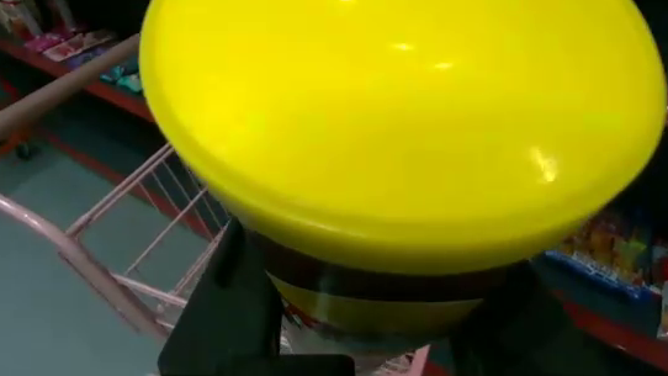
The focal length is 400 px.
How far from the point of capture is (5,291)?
4.526ft

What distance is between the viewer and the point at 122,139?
171.6 centimetres

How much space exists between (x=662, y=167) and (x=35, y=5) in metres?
2.042

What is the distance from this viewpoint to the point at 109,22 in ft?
4.700

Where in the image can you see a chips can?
(401, 101)

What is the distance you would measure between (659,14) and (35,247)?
1920mm

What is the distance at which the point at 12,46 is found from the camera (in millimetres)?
1442

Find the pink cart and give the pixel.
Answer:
(43, 221)

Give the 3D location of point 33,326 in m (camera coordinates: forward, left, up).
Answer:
(1.299, 0.991, -0.456)

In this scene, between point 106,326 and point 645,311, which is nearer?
point 645,311

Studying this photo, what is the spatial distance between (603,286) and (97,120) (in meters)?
1.973

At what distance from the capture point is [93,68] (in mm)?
560

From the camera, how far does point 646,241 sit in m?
0.770

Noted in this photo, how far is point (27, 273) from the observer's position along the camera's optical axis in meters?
1.425

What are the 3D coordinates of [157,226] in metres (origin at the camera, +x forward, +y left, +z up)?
(1.463, 0.651, -0.141)

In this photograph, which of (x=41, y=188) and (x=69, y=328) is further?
(x=41, y=188)

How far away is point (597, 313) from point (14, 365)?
1570mm

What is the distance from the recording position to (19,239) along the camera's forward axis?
151.4 cm

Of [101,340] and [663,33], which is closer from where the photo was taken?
[663,33]
